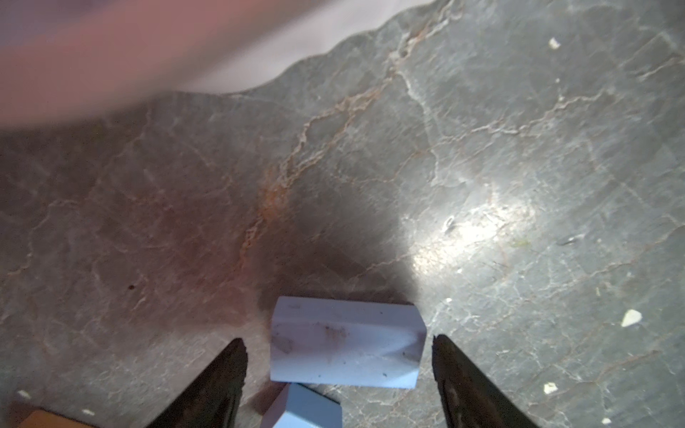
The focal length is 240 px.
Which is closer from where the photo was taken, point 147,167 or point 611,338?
point 147,167

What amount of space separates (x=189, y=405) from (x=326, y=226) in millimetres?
63

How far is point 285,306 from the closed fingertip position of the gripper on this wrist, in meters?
0.03

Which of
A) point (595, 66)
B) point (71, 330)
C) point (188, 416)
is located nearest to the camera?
point (188, 416)

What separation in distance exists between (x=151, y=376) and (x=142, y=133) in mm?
106

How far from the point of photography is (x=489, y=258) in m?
0.10

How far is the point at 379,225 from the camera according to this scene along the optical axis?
96mm

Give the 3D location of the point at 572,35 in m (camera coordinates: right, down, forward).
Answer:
(0.076, -0.054, 0.078)

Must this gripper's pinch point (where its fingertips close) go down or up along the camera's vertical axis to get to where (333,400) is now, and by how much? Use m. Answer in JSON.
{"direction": "down", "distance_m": 0.039}

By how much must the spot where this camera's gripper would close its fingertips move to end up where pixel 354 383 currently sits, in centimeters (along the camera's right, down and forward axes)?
(0.6, 1.6, 0.5)

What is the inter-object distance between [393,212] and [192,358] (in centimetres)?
11.2

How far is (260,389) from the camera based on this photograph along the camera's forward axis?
0.12 m

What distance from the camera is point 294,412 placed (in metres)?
0.10

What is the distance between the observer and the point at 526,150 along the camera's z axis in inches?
3.48

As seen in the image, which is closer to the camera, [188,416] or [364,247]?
[188,416]

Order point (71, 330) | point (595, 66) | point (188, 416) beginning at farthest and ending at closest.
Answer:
point (71, 330) > point (595, 66) > point (188, 416)

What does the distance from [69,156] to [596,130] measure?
190mm

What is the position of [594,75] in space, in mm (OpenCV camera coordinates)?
(87, -44, 82)

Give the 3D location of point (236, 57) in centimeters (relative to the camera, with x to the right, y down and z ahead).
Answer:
(-3.3, -4.6, 7.6)

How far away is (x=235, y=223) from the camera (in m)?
0.09

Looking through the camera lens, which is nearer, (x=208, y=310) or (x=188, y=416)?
(x=188, y=416)

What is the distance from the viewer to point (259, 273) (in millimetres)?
100

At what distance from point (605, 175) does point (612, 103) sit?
0.080 feet

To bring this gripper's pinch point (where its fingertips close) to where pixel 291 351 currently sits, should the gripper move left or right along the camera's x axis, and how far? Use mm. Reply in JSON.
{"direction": "left", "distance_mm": 19}

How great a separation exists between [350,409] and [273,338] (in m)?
0.07

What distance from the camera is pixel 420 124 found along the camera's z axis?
85mm

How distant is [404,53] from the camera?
79 millimetres
